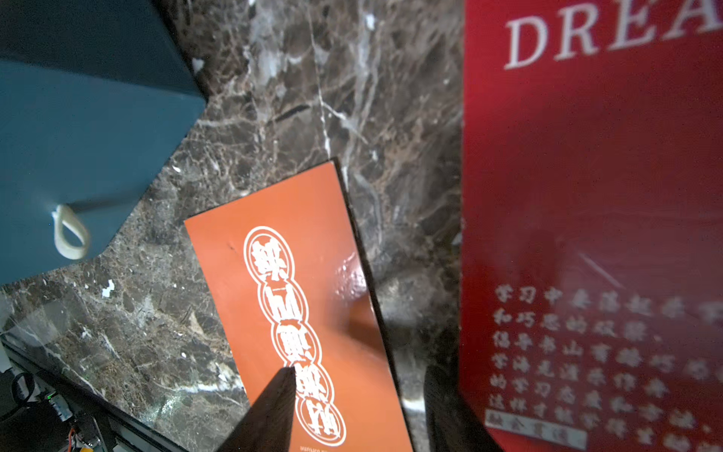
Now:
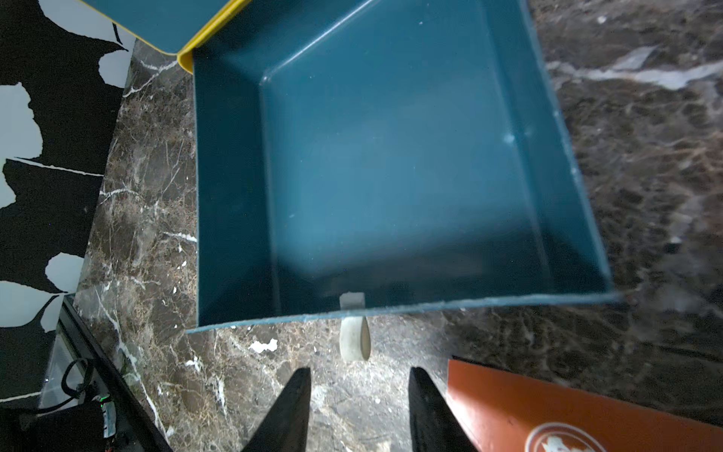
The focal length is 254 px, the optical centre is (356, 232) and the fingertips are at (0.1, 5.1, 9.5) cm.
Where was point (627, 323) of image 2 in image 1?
[255, 110]
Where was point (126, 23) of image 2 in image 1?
out of view
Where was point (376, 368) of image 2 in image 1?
[163, 260]
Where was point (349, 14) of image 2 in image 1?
out of view
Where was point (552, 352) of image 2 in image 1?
[231, 171]
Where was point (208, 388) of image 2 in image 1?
[102, 346]
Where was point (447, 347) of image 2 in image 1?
[185, 212]
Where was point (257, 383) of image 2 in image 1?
[120, 322]
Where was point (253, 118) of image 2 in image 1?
out of view
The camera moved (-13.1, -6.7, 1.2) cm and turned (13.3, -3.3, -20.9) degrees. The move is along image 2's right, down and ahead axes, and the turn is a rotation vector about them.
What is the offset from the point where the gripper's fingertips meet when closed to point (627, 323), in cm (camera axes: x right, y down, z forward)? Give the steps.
Match in image 1: (255, 110)
Lens distortion: small
With the camera's turn undone = (255, 110) rotated by (-13.3, 3.3, 20.9) degrees = (314, 155)
Disparity in x = 314 - 627 = -313 px
Pixels from centre = 314 - 356 = -42 px
Depth = (focal length × move right - pixels from centre × move ahead) / disparity = (254 × (-13.1) - (-42) × 1.2) / (-313) = (-3327.4 - (-50.4)) / (-313) = -3277 / (-313) = 10.5 cm
Right of the camera ≈ 11.3 cm
Down from the camera ≈ 3.5 cm
Offset = (right, down, depth) - fingertips = (11.3, 3.5, 10.5) - (0.1, 5.1, 9.5) = (11.2, -1.6, 1.0) cm
Between the fingers? no
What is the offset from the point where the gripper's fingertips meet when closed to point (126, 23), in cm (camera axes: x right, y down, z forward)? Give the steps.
Match in image 1: out of view, so can't triangulate
Depth by eye ≈ 13.9 cm
Right of the camera ≈ -12.6 cm
Down from the camera ≈ -10.7 cm
Offset = (right, down, depth) - fingertips = (-12.6, -10.7, 13.9) - (0.1, 5.1, 9.5) = (-12.7, -15.8, 4.4) cm
Between the fingers? no
